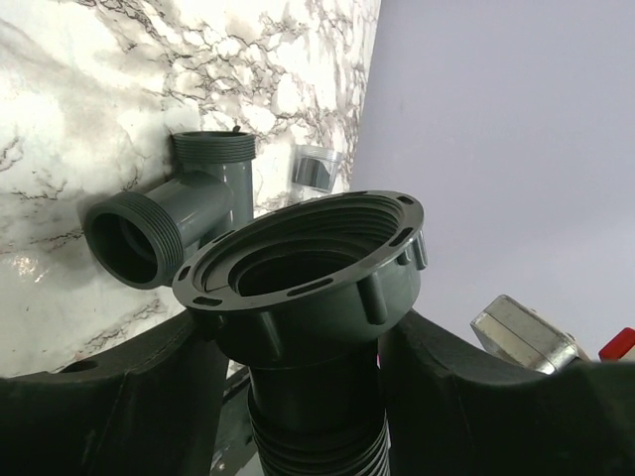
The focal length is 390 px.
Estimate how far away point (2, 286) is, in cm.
18.8
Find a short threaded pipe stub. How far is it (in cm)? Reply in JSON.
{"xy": [133, 237], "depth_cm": 24.1}
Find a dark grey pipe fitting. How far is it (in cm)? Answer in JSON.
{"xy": [190, 217], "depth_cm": 23.8}
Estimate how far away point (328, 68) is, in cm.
57.4
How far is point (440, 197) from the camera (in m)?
0.83
